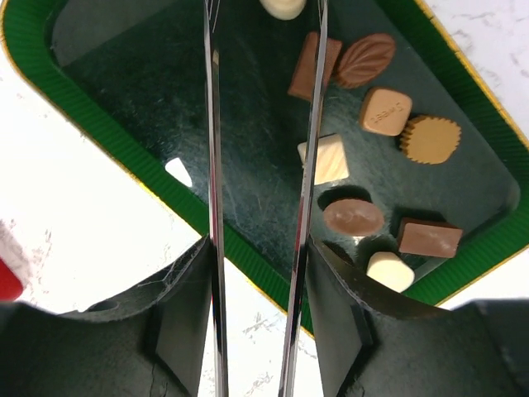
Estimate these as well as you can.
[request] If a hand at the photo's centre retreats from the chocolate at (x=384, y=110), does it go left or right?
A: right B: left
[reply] B
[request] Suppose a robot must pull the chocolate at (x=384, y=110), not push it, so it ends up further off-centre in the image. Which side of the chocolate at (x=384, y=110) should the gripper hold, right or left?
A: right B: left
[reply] A
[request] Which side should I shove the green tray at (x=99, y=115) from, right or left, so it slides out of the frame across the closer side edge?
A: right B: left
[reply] A
